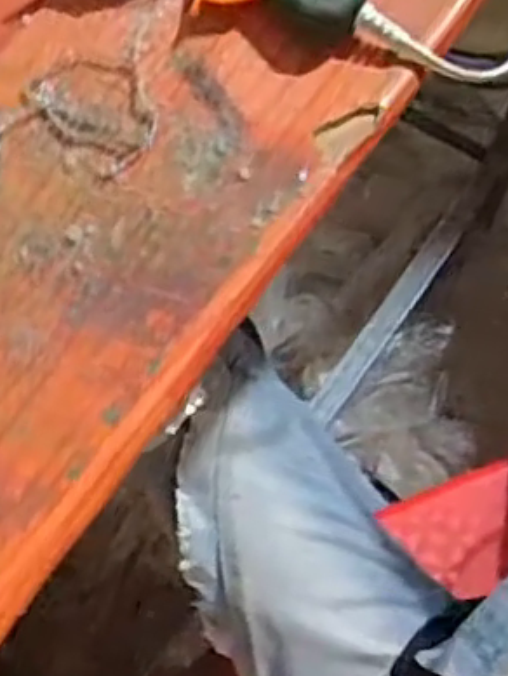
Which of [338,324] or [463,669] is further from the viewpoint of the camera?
[338,324]

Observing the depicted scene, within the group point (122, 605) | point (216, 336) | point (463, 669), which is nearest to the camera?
point (216, 336)

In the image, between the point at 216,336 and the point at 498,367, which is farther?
the point at 498,367

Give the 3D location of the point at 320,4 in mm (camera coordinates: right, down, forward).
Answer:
(29, -151, 493)

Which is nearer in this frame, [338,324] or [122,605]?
[122,605]

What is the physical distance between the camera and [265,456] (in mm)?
619

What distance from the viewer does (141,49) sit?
1.665 ft

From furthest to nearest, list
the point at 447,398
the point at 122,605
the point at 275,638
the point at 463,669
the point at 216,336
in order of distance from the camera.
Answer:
the point at 447,398, the point at 122,605, the point at 275,638, the point at 463,669, the point at 216,336

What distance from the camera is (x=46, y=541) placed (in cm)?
40.7

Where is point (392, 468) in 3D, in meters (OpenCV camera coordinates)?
(0.154, 0.147, 1.148)

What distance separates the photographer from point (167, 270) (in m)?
0.456

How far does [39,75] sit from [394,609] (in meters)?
0.349

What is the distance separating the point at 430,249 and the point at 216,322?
0.767 m

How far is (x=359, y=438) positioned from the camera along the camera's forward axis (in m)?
1.187

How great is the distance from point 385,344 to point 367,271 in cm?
15.0

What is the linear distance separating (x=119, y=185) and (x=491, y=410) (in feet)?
2.797

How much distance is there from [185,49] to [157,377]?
16.9 centimetres

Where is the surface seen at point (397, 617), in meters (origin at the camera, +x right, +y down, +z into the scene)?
(0.083, 0.161, 0.580)

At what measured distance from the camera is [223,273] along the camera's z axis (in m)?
0.454

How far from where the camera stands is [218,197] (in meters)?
0.473

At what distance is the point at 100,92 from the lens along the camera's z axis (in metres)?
0.496

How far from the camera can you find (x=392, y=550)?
61.8 cm

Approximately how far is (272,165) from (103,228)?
0.082m
